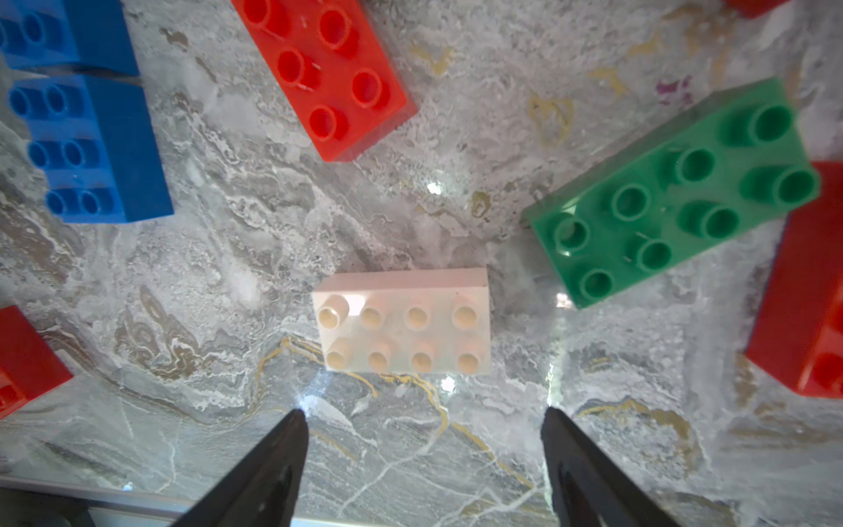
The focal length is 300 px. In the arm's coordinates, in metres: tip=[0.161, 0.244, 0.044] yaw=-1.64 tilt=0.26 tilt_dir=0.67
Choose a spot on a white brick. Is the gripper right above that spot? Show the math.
White brick: at (404, 319)
Going straight down, the gripper lands at: (438, 359)
Gap right in the picture ≈ -0.010 m
Gap up in the picture ≈ 0.027 m
Picture right, in the arm's axes = (cos(yaw), sin(yaw)) = (cos(-1.64), sin(-1.64)) = (-0.069, -0.998)
Picture up, in the arm's axes = (-sin(yaw), cos(yaw)) = (0.998, -0.069)
Move = gap right * picture right + gap up * picture up = -0.010 * (-0.069, -0.998) + 0.027 * (0.998, -0.069) = (0.028, 0.008) m
New position = tip + move = (0.161, 0.244) + (0.028, 0.008) = (0.189, 0.252) m
Length of the move = sqrt(0.028^2 + 0.008^2) = 0.029 m
Lined up (within 0.02 m)? 0.029 >= 0.02, so no
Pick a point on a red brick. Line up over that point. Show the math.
Red brick: at (329, 67)
Going straight down, the gripper lands at: (438, 359)
Gap right in the picture ≈ -0.031 m
Gap up in the picture ≈ 0.101 m
Picture right, in the arm's axes = (cos(yaw), sin(yaw)) = (cos(-1.64), sin(-1.64)) = (-0.069, -0.998)
Picture up, in the arm's axes = (-sin(yaw), cos(yaw)) = (0.998, -0.069)
Move = gap right * picture right + gap up * picture up = -0.031 * (-0.069, -0.998) + 0.101 * (0.998, -0.069) = (0.103, 0.024) m
New position = tip + move = (0.161, 0.244) + (0.103, 0.024) = (0.264, 0.268) m
Length of the move = sqrt(0.103^2 + 0.024^2) = 0.106 m
Already lined up (within 0.02 m)? 0.106 >= 0.02, so no
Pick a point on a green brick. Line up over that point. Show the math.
Green brick: at (674, 192)
Going straight down, the gripper lands at: (438, 359)
Gap right in the picture ≈ 0.065 m
Gap up in the picture ≈ 0.069 m
Picture right, in the arm's axes = (cos(yaw), sin(yaw)) = (cos(-1.64), sin(-1.64)) = (-0.069, -0.998)
Picture up, in the arm's axes = (-sin(yaw), cos(yaw)) = (0.998, -0.069)
Move = gap right * picture right + gap up * picture up = 0.065 * (-0.069, -0.998) + 0.069 * (0.998, -0.069) = (0.064, -0.070) m
New position = tip + move = (0.161, 0.244) + (0.064, -0.070) = (0.225, 0.174) m
Length of the move = sqrt(0.064^2 + (-0.070)^2) = 0.095 m
Already lined up (within 0.02 m)? 0.095 >= 0.02, so no
